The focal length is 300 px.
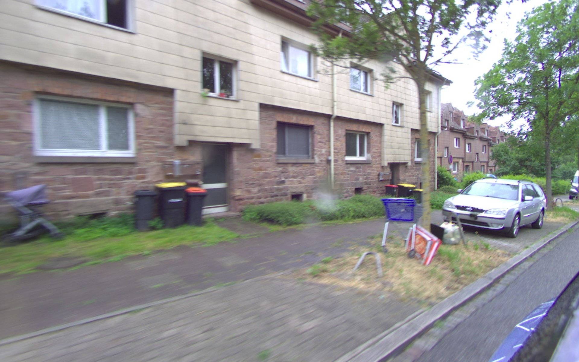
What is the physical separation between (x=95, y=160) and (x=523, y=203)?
34.5 feet

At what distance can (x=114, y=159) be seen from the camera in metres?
6.60

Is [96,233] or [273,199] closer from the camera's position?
[96,233]

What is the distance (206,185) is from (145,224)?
2.05 metres

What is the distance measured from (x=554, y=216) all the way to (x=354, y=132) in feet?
27.3

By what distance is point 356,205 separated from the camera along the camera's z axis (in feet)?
32.8

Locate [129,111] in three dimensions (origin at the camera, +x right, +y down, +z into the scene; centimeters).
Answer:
(-366, -150, 702)

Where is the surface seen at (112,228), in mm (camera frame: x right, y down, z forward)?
(-3620, 1019, 6249)

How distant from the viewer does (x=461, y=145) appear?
3404cm

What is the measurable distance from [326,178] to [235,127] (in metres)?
4.34

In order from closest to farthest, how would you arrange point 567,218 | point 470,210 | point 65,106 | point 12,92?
point 12,92
point 65,106
point 470,210
point 567,218

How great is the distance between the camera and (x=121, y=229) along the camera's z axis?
6.35 m

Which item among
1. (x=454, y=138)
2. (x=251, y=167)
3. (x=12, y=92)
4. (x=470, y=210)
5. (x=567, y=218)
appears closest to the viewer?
(x=12, y=92)

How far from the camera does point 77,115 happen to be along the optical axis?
21.1 ft

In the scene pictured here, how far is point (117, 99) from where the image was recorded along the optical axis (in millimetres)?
6669

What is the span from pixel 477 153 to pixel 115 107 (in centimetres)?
4102

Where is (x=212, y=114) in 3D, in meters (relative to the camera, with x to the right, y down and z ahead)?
(-1.94, -1.63, 7.99)

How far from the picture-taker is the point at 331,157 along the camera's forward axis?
11.3 m

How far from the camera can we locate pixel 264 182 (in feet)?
30.8

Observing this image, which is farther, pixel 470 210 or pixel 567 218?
pixel 567 218

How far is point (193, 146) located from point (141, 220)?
2237 millimetres

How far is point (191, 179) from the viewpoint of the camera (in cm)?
775

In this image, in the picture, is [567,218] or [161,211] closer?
[161,211]
